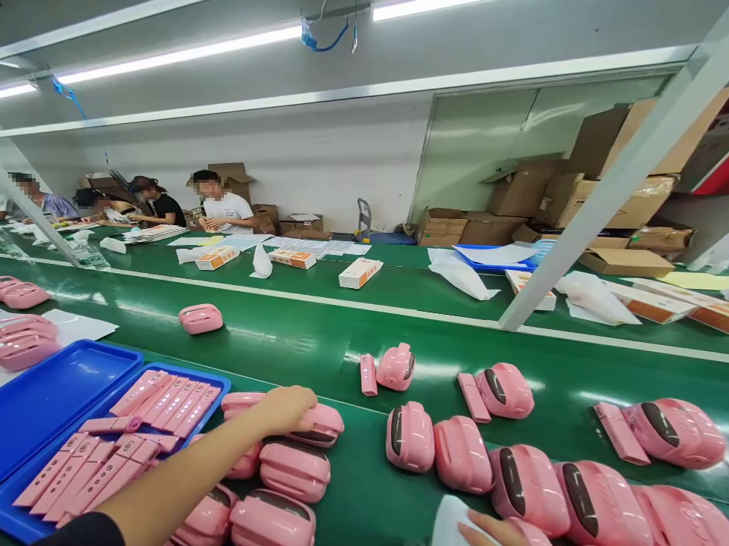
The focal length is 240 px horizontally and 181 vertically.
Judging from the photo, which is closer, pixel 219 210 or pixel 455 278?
pixel 455 278

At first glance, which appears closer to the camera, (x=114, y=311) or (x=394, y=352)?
(x=394, y=352)

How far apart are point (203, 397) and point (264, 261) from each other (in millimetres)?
767

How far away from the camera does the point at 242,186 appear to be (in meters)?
2.898

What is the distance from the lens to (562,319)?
0.975 meters

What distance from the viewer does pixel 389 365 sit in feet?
1.781

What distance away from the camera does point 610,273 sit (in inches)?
54.35

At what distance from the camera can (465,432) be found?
1.399ft

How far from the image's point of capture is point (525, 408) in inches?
21.13

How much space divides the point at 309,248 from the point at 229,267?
1.569 feet

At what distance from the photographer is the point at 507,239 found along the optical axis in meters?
3.071

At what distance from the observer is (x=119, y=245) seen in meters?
1.224

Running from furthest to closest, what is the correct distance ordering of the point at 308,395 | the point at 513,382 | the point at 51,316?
the point at 51,316 > the point at 513,382 > the point at 308,395

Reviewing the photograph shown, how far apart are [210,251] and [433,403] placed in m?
1.219

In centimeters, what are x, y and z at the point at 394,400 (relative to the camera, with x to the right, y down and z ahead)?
(6.6, 39.7, 58.1)

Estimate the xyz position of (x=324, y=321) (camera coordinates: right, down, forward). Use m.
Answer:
(-0.139, 0.217, 0.797)

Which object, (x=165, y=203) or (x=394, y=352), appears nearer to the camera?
(x=394, y=352)

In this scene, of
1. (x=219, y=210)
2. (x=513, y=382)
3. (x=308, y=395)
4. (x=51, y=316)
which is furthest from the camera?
(x=219, y=210)

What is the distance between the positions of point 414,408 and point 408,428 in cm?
4.0

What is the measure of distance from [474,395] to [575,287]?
0.822 metres

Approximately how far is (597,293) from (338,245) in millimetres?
1133

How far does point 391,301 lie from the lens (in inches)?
38.19

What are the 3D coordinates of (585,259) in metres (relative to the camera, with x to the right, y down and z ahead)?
(1.050, -0.086, 1.413)
